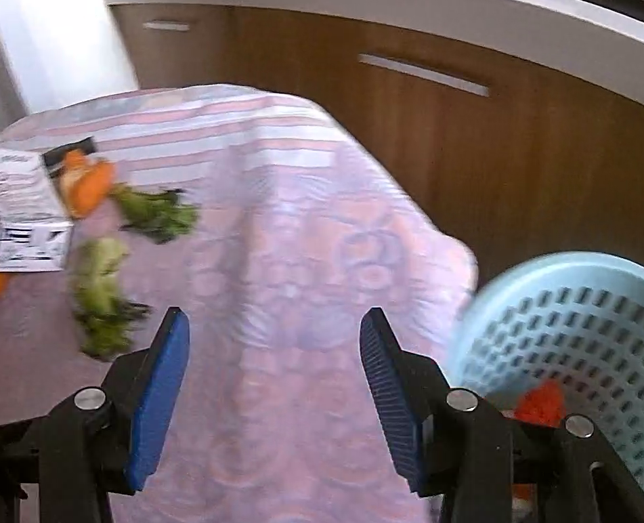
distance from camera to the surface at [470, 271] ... 11 inches.
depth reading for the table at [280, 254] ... 10 inches.
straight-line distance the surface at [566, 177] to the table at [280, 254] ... 11 inches.
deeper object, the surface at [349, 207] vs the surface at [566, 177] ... The surface at [566, 177].
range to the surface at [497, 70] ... 13 inches.
